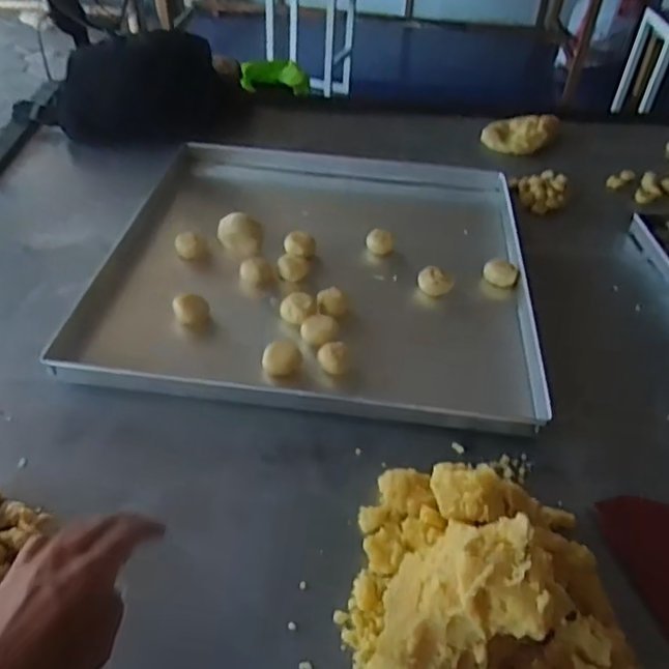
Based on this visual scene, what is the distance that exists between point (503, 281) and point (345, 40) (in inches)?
85.42

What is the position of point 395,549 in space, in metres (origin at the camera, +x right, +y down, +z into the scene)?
(0.050, 0.176, 0.511)

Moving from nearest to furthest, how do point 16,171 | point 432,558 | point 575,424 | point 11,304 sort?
point 432,558 < point 575,424 < point 11,304 < point 16,171

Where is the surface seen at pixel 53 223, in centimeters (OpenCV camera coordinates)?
(-38.1, -15.1, 84.5)

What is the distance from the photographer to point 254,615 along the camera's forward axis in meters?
0.49

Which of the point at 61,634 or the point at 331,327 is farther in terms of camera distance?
the point at 331,327

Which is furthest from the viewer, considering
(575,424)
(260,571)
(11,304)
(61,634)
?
(11,304)

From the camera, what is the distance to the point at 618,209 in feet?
3.15

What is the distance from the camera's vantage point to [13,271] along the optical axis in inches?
29.69

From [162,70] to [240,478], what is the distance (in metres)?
0.73

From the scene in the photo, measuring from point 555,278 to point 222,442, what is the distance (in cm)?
46.0

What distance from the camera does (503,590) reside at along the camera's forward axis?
1.327 ft

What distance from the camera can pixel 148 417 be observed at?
2.012ft

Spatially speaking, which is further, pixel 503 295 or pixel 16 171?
pixel 16 171

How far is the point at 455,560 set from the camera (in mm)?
420

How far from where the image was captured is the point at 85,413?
2.030 ft

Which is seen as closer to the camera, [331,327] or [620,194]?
[331,327]

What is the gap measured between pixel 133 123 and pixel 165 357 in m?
0.50

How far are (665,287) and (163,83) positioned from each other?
80.9 centimetres

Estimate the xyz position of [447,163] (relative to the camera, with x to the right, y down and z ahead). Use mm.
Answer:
(183, -277, 1009)

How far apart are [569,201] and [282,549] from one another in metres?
0.71

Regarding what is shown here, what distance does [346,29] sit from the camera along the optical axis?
258.4 cm

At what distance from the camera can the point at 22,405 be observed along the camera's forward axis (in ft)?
2.05
